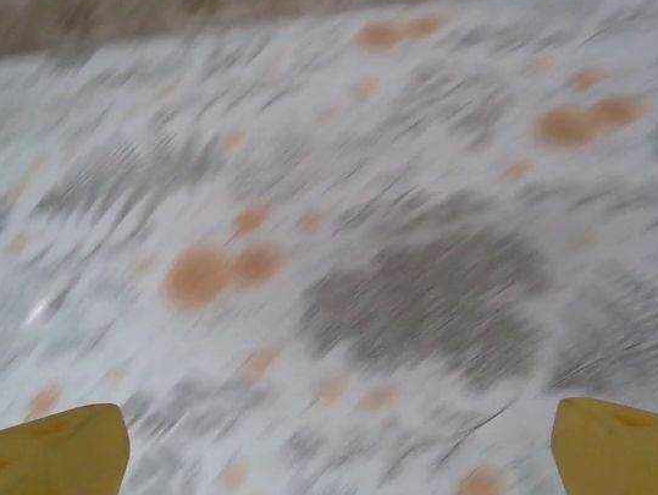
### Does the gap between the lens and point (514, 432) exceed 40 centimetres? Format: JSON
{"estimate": false}

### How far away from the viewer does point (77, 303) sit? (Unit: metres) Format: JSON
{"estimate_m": 0.331}

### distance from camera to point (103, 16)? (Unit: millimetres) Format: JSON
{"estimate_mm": 498}

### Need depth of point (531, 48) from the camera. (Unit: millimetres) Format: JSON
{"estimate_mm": 388}

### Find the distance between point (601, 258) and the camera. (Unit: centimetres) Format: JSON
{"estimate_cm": 28.9}

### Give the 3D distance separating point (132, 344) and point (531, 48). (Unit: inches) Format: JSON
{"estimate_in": 15.0}

